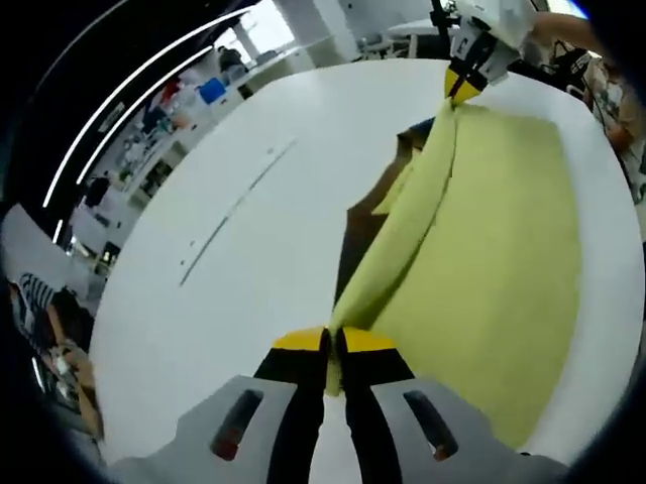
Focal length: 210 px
Input: Judging from the image, how far is the spot at [283, 363] from the white table @ [231, 252]?
Output: 193 millimeters
Input: Is distance camera to the yellow garment @ [495, 252] smaller than 78 millimeters?
Output: no
Input: what is distance of the white table @ [231, 252] to the camera
Output: 237 millimeters
Input: Could you work out the distance between the spot at [186, 89] and the spot at [230, 281]?
Output: 2415 millimeters
